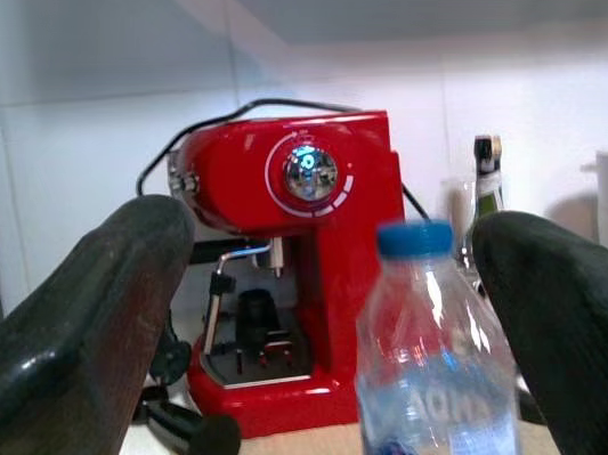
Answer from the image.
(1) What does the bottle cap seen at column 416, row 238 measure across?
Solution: 1.5 cm
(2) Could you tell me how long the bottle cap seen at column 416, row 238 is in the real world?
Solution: 2.9 cm
